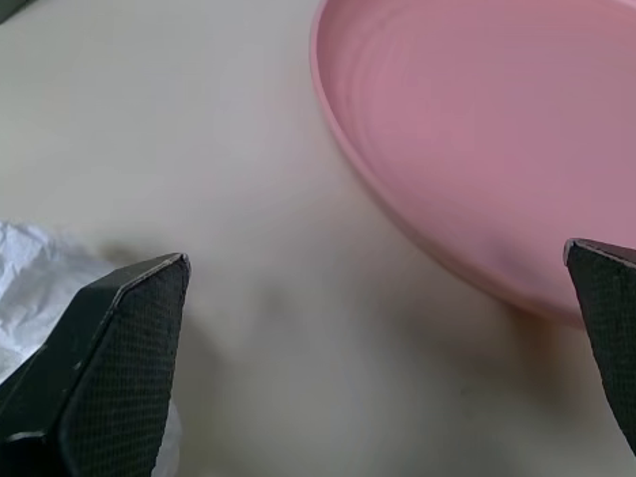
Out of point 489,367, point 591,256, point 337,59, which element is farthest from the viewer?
point 337,59

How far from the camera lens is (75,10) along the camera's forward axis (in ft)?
0.71

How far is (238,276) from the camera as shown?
5.83 inches

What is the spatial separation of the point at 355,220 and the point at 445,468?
7.3 cm

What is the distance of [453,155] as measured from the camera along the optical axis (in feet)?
0.58

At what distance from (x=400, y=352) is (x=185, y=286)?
64mm

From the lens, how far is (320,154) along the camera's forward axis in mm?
178

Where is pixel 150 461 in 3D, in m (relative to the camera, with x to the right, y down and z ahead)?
(-0.025, 0.033, 0.079)

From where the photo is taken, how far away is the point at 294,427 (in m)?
0.12

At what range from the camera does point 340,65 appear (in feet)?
0.63

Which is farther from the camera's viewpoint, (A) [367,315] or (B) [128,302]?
(A) [367,315]

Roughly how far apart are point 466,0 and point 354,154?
12.0 cm

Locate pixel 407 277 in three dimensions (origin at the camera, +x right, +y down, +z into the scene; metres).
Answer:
(0.025, 0.011, 0.152)

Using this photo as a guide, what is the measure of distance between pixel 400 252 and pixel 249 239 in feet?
0.14

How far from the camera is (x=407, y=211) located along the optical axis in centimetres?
15.7

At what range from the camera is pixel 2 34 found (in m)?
0.20

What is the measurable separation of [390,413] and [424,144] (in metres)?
0.09

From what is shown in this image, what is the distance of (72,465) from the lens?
59 millimetres

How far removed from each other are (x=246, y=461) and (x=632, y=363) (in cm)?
8.0

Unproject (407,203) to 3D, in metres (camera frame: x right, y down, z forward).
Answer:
(0.027, -0.011, 0.160)

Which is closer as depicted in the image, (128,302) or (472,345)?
(128,302)

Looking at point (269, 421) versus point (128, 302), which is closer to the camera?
point (128, 302)

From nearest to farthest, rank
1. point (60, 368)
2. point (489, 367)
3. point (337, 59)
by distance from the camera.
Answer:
point (60, 368), point (489, 367), point (337, 59)
